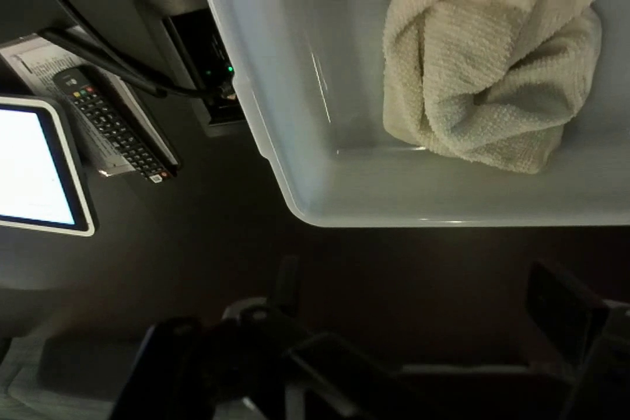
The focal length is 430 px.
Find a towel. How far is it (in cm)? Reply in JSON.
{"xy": [491, 59], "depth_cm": 34.4}
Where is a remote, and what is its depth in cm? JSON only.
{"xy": [84, 92], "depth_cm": 49.1}
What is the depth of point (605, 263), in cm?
55.9
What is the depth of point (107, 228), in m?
0.720
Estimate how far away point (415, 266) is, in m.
0.641
